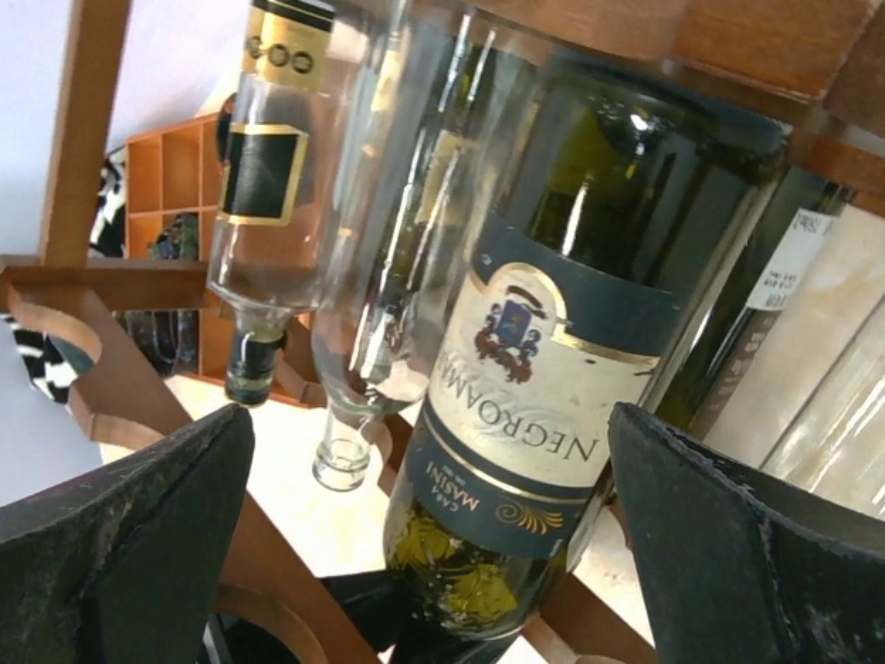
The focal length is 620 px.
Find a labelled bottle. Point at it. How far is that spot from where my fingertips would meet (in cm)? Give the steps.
Where the fingertips would meet: at (430, 412), depth ≈ 14.9 cm
Labelled bottle: at (648, 166), depth ≈ 15.5 cm
Forward = object depth - fingertip depth = 15.5 - 14.9 = 0.6 cm
Right of the fingertips ≈ 5.5 cm
Down from the fingertips ≈ -6.1 cm
Distance = √(forward² + right² + down²) = √(0.6² + 5.5² + (-6.1)²) = 8.2 cm
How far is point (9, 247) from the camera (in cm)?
85.6
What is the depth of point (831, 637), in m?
0.06
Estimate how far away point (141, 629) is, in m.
0.09
